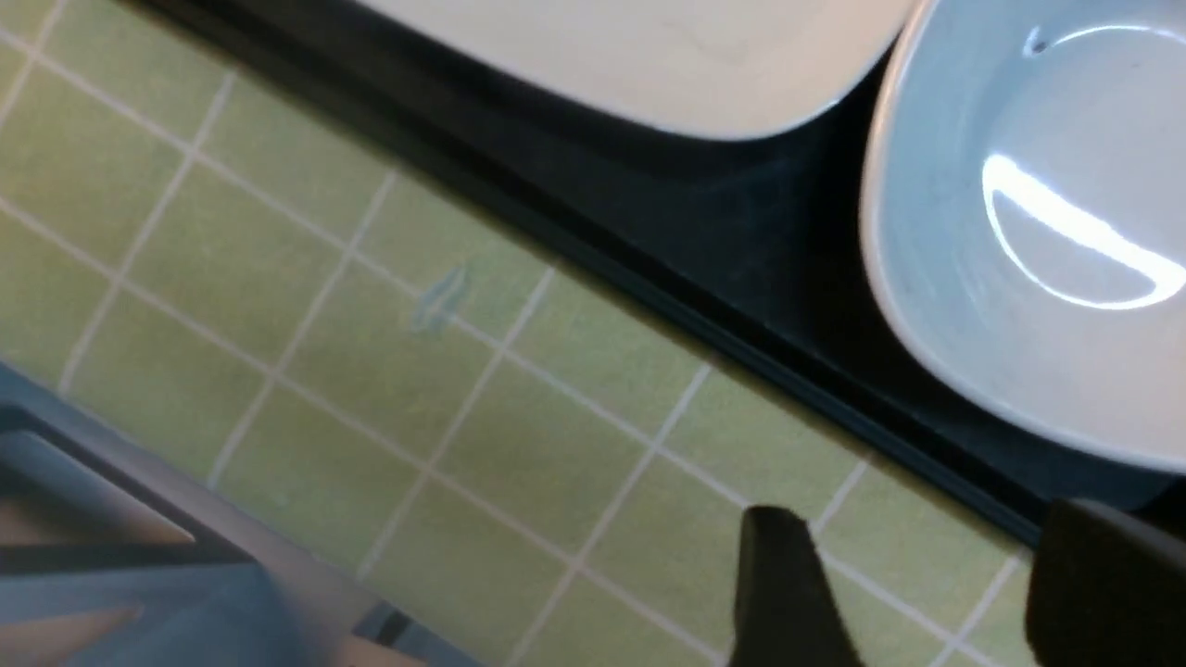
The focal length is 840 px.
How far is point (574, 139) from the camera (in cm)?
21.1
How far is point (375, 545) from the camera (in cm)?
22.7
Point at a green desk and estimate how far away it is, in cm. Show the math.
Pixel: (372, 371)
Edge pixels: (365, 584), (559, 263)
Size in pixels = sqrt((559 - 365)**2 + (584 - 263)**2) = 375 px
Actual size ~ 10.1 cm
Distance = focal length * actual size / size in pixels = 840 * 10.1 / 375 = 22.6 cm
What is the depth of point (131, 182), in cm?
22.4
